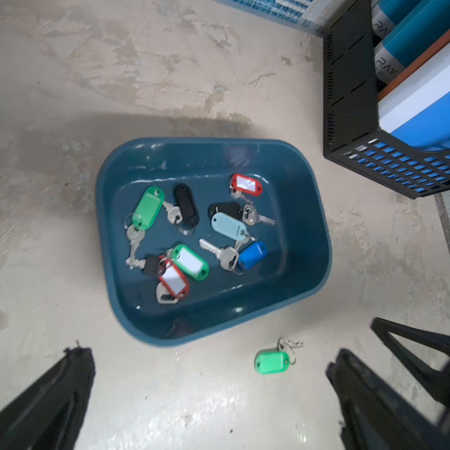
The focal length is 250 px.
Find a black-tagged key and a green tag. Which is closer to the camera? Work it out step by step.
Black-tagged key: pixel (230, 208), depth ≈ 31.3 cm
Green tag: pixel (153, 197), depth ≈ 26.9 cm
Compare the depths: 26.9 < 31.3
Answer: green tag
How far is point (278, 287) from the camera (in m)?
0.30
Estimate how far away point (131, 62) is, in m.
0.30
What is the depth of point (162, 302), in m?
0.26
